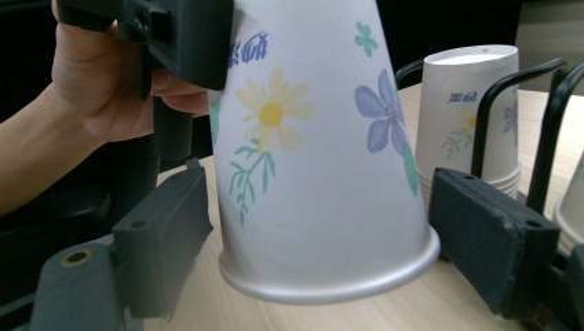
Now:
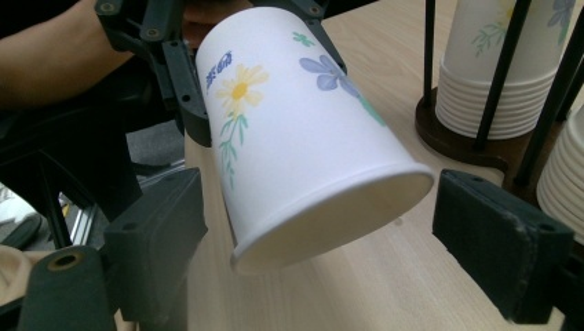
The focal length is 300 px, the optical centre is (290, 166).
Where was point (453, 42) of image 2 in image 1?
[423, 147]
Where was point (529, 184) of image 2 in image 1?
hidden
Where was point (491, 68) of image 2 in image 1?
[464, 169]
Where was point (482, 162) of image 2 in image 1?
hidden
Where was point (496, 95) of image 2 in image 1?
hidden
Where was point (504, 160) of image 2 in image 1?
hidden
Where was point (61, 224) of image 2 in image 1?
out of view
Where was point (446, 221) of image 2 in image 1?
on the gripper
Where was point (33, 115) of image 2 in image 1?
out of view
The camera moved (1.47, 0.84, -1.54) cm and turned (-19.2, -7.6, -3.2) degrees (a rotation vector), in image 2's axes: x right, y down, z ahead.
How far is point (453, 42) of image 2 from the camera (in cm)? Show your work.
Same point in image 1: (423, 147)
Lens distortion: small
Without the rotation = (423, 147) rotated by (19.2, 7.6, 3.2) degrees = (492, 44)
Parallax in x = 492 - 453 = 39 px
Pixels from centre = 492 - 290 = 202 px
Depth = (focal length * move right - pixels from centre * move ahead) / parallax = (300 * 1.47 - 202 * (-1.54)) / 39 = (441 - (-311.08)) / 39 = 752.08 / 39 = 19.3 cm
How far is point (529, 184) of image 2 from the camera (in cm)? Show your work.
Same point in image 1: hidden, so can't triangulate
Depth: about 18.4 cm
